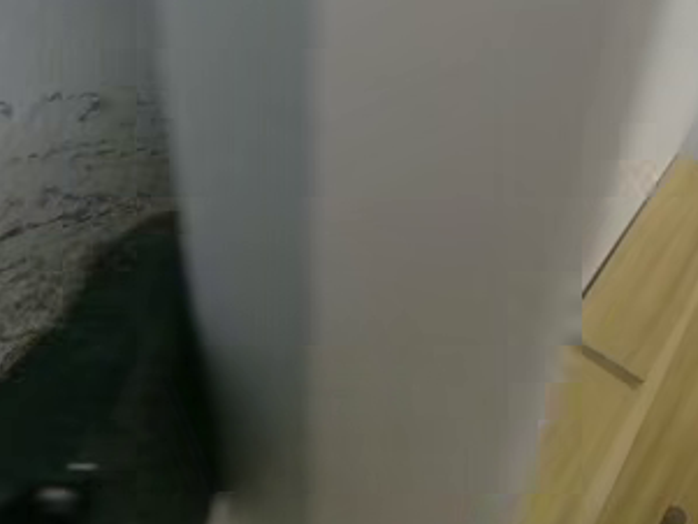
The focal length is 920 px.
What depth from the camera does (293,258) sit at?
0.063 meters

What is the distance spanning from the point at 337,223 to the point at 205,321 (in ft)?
0.065

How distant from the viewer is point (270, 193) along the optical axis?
62 mm

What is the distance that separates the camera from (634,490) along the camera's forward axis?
1.237 feet

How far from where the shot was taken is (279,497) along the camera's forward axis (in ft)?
0.261

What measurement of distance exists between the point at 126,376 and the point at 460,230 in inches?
1.01

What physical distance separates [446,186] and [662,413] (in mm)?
375

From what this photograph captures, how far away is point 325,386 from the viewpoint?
70 millimetres

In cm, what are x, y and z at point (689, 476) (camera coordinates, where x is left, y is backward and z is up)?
(-14.0, -38.1, -8.8)

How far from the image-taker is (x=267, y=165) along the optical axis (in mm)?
61

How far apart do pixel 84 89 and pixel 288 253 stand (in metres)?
0.050

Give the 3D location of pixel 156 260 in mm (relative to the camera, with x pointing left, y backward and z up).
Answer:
(16, -78, 0)

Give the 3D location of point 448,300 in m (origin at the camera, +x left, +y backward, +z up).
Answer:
(-0.007, -0.065, -0.003)

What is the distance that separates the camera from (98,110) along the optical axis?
10.6 cm

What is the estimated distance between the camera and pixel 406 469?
77 mm

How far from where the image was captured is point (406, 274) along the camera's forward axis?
63 mm
